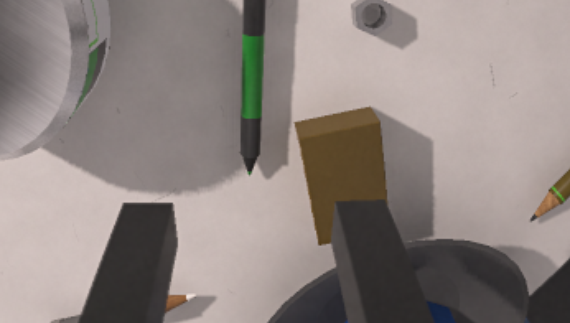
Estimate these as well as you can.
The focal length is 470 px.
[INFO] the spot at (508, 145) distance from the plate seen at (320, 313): 0.119 meters
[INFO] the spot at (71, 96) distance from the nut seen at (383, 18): 0.107 meters
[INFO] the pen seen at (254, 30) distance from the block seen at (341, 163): 0.057 meters
